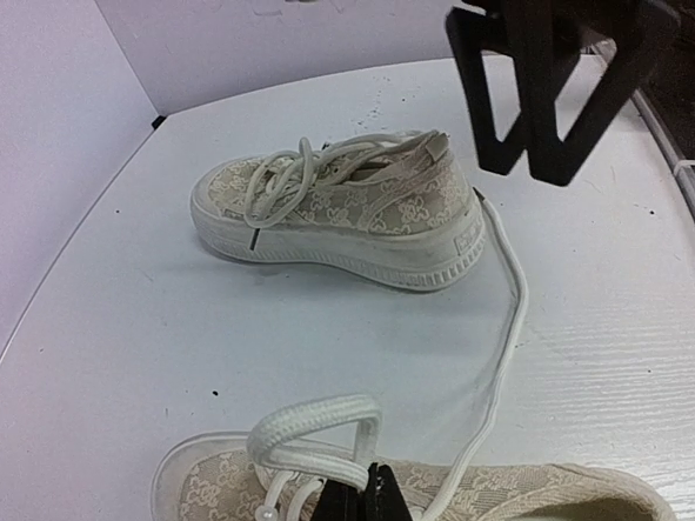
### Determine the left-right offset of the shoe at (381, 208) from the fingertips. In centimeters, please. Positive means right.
0.9

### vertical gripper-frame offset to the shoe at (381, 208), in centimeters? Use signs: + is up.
2.4

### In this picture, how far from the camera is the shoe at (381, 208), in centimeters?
22.7

